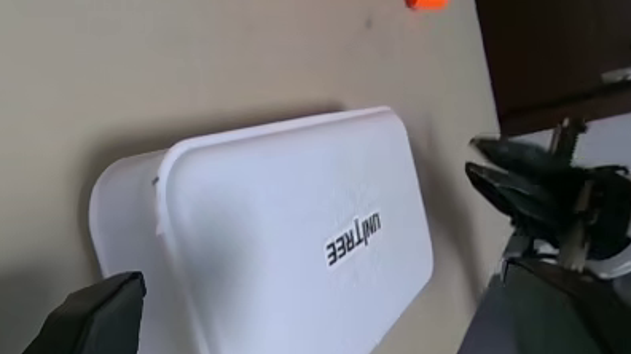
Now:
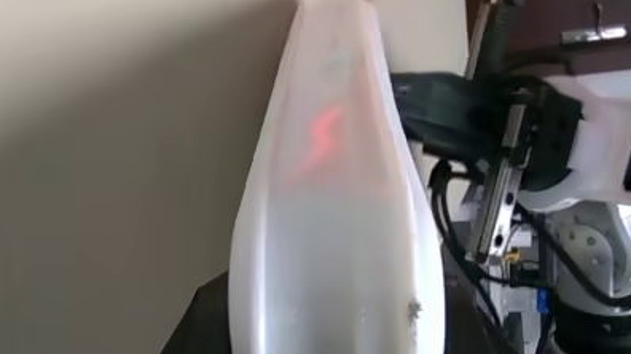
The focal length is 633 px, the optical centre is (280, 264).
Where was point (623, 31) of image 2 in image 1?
out of view
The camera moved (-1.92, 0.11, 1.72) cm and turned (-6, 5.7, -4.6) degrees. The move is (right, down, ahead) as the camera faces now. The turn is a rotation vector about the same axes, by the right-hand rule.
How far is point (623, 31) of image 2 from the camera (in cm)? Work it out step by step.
Match in image 1: out of view, so can't triangulate
Depth ≈ 180.2 cm
